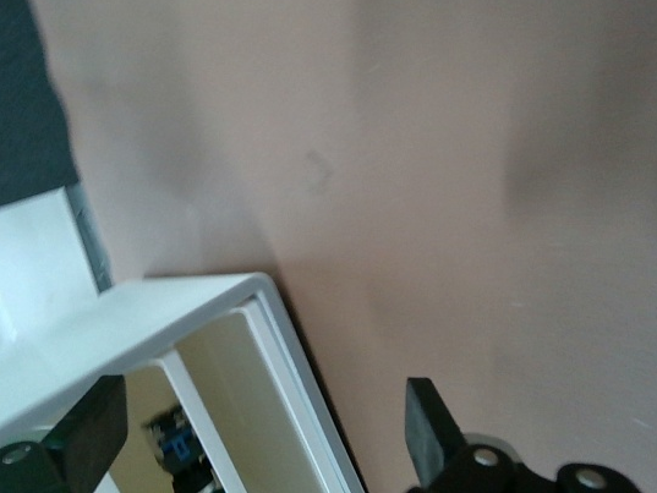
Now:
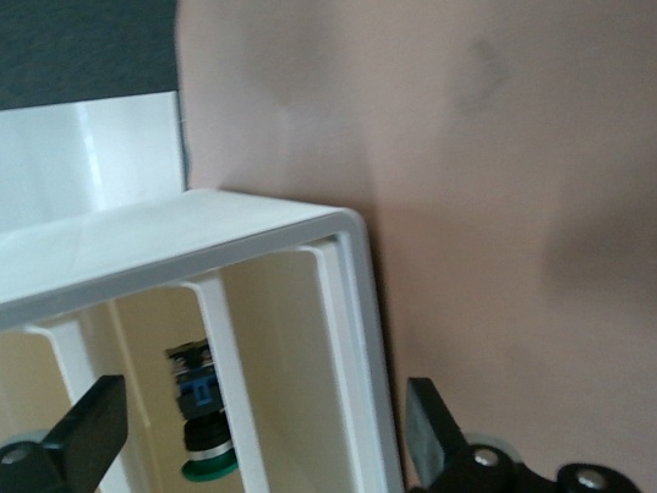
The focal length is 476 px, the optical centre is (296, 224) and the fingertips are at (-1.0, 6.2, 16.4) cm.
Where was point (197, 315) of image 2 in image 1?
[165, 386]
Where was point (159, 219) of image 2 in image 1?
[104, 317]
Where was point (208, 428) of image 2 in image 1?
[193, 476]
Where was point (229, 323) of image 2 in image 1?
[191, 383]
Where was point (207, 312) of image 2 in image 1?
[172, 380]
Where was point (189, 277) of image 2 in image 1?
[153, 355]
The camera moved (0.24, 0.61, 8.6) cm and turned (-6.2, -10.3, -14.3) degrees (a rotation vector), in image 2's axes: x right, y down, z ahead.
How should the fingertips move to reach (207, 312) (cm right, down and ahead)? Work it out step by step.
Same point in image 1: (172, 380)
Lens distortion: small
Without the rotation = (172, 380) rotated by (6.2, 10.3, 14.3) degrees = (235, 298)
Parallax in x = 235 - 207 = 28 px
Pixels from centre = 235 - 296 = -61 px
Depth = (focal length * move right - pixels from centre * move ahead) / parallax = (476 * 0.24 - (-61) * 8.6) / 28 = (114.24 - (-524.6)) / 28 = 638.84 / 28 = 22.8 cm
Right of the camera = (x - centre x) * depth / focal length = (207 - 296) * 22.8 / 476 = -4.3 cm
Down from the camera = (y - centre y) * depth / focal length = (312 - 224) * 22.8 / 476 = 4.2 cm
From the fingertips = (right, down, depth) - fingertips = (-4.3, 4.2, 22.8) - (-1.0, 6.2, 16.4) = (-3.3, -2.0, 6.4) cm
Between the fingers? no
